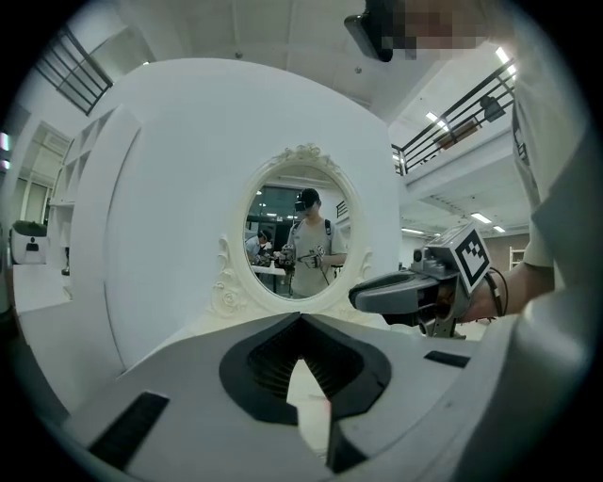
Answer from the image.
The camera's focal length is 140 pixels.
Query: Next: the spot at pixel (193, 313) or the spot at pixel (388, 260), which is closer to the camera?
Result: spot at pixel (193, 313)
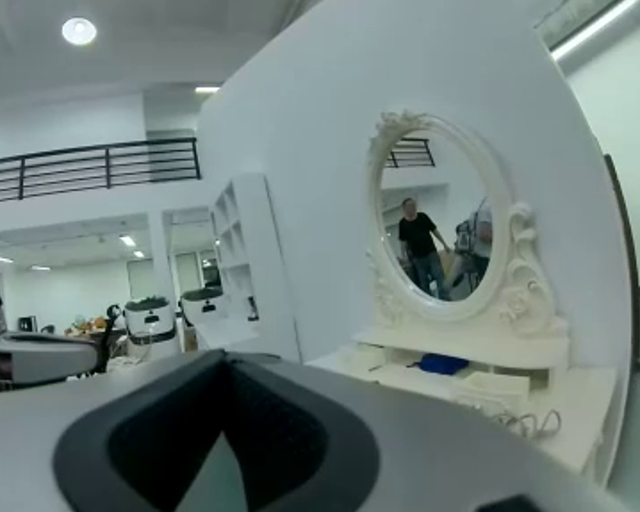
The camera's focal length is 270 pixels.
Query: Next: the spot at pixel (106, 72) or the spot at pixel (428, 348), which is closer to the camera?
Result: spot at pixel (428, 348)
